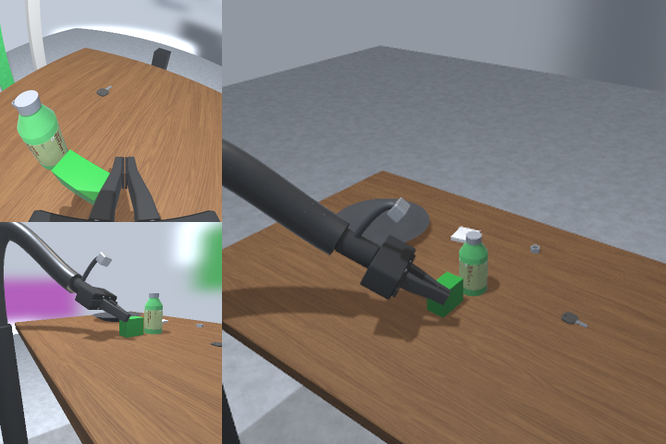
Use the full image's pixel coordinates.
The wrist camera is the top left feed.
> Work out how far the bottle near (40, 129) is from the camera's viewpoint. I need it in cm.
14.7 cm
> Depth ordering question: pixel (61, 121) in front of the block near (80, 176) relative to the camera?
no
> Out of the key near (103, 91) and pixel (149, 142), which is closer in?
pixel (149, 142)
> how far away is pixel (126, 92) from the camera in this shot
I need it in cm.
36.5 cm
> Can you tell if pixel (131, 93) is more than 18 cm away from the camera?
yes
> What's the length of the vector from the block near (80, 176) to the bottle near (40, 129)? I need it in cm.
7.0 cm
